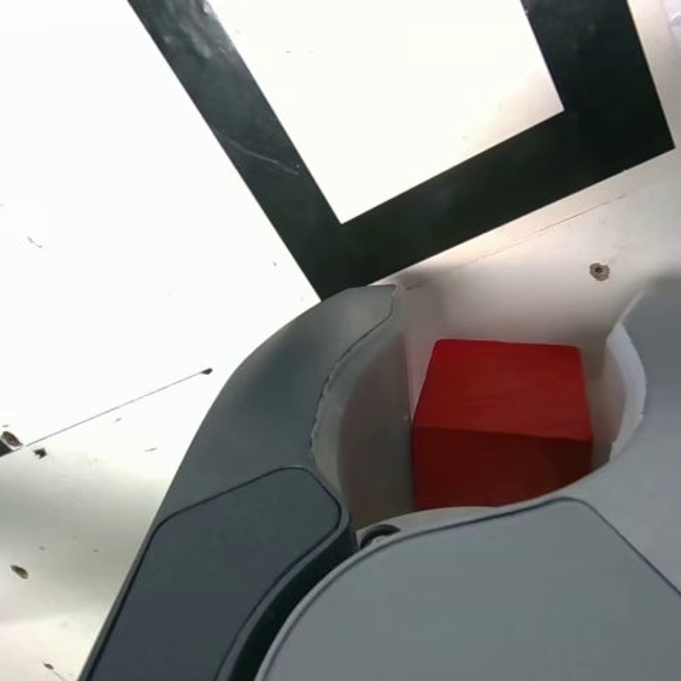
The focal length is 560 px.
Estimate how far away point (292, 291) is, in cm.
16.1
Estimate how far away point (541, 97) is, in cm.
12.2
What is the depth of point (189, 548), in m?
0.067
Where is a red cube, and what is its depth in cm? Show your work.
Location: (501, 426)
Endpoints: (413, 424), (589, 424)
Size in pixels = 589 - 413 = 176 px
Real size ≈ 3.8 cm
Distance = focal length × real size / size in pixels = 560 × 3.8 / 176 = 12.1 cm
